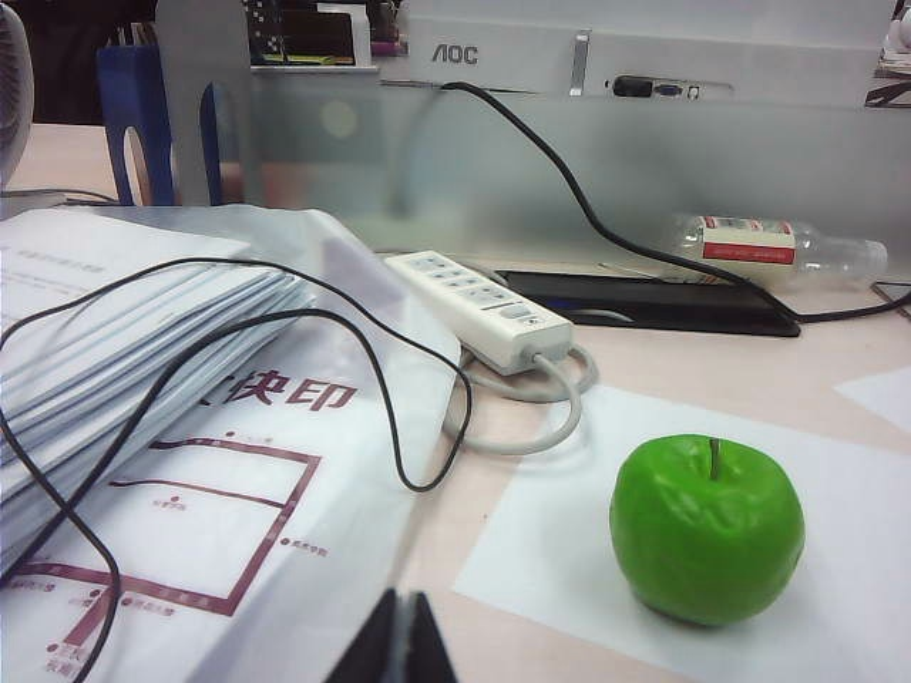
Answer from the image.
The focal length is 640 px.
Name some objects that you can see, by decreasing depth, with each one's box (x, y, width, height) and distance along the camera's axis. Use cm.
- frosted divider panel: [253, 73, 658, 203], 64.8 cm
- clear plastic bottle: [670, 216, 218, 73], 59.1 cm
- blue plastic file holder: [97, 46, 125, 160], 52.5 cm
- white power strip: [386, 250, 186, 126], 44.1 cm
- white paper sheet: [454, 387, 457, 296], 31.7 cm
- paper stack: [0, 211, 312, 357], 29.9 cm
- green apple: [609, 434, 195, 191], 25.1 cm

